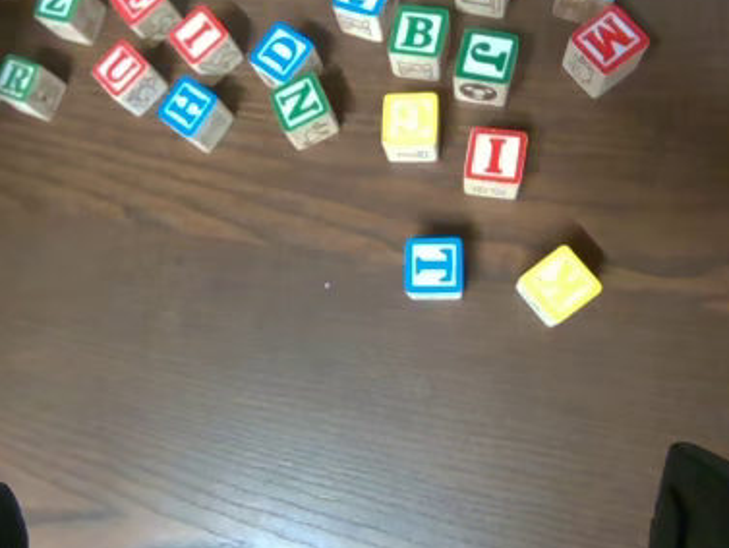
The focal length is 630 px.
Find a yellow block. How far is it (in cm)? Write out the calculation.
Position in the image: (412, 107)
Endpoints: (383, 120), (437, 120)
Size in pixels = 437 - 383 = 54 px
Actual size ≈ 3.0 cm
Depth = focal length * actual size / size in pixels = 630 * 3.0 / 54 = 35.0 cm
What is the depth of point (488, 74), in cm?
34.2
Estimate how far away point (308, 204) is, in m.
0.388
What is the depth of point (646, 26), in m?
0.356
